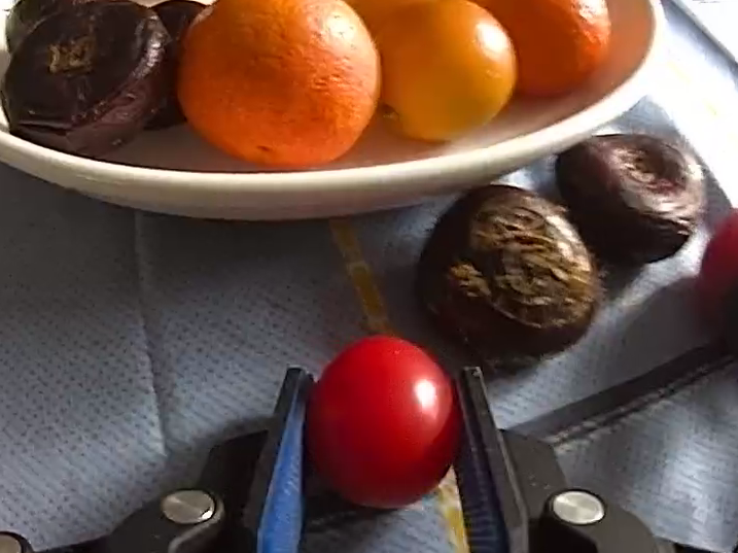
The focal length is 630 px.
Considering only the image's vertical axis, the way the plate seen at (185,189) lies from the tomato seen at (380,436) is up.
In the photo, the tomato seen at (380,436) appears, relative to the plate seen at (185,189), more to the right.
